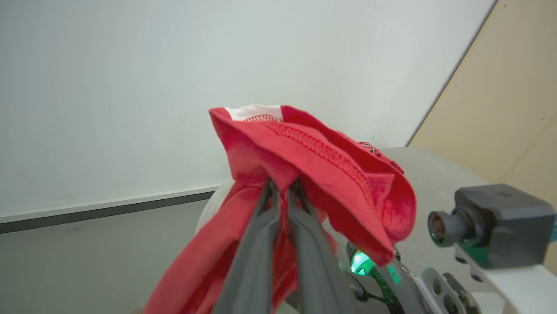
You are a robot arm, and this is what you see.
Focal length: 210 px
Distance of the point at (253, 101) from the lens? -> 72.9 centimetres.
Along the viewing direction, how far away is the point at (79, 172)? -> 56.2 centimetres.
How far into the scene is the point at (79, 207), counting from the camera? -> 60.8 centimetres.
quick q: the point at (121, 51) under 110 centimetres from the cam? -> Yes.
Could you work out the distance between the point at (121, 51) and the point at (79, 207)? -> 46.9 centimetres.
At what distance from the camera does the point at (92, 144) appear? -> 54.4 centimetres.
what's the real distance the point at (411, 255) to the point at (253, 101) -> 62.3 centimetres.
